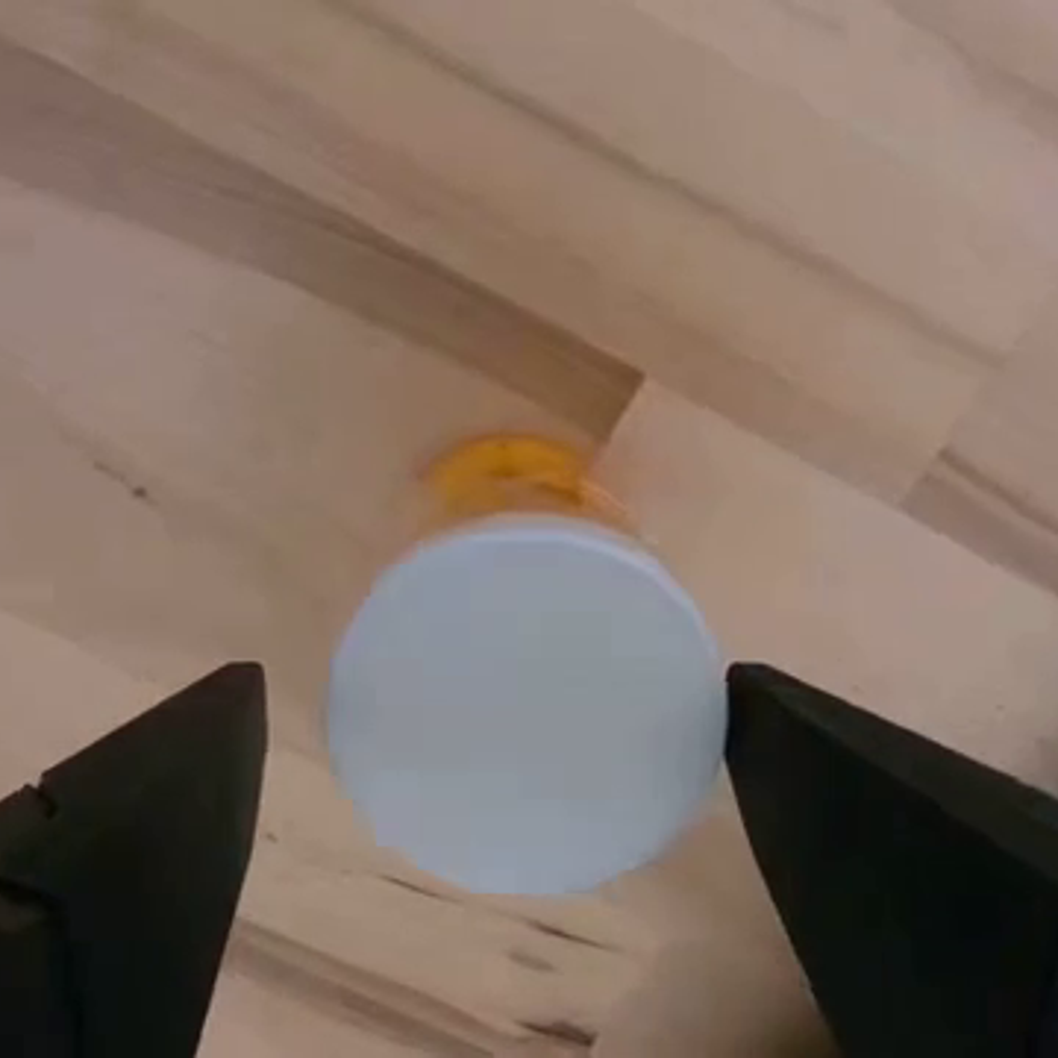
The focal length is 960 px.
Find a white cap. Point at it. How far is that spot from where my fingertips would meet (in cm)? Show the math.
Where the fingertips would meet: at (508, 698), depth ≈ 10.9 cm
White cap: at (527, 700), depth ≈ 10.1 cm
Ahead = object depth − fingertip depth = 10.1 − 10.9 = -0.8 cm
Right of the fingertips ≈ 0.1 cm
Down from the fingertips ≈ -0.1 cm
Total distance = √(ahead² + right² + down²) = √((-0.8)² + 0.1² + (-0.1)²) = 0.8 cm
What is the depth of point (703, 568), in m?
0.17
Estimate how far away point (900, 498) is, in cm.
16.3
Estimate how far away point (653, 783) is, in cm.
10.3
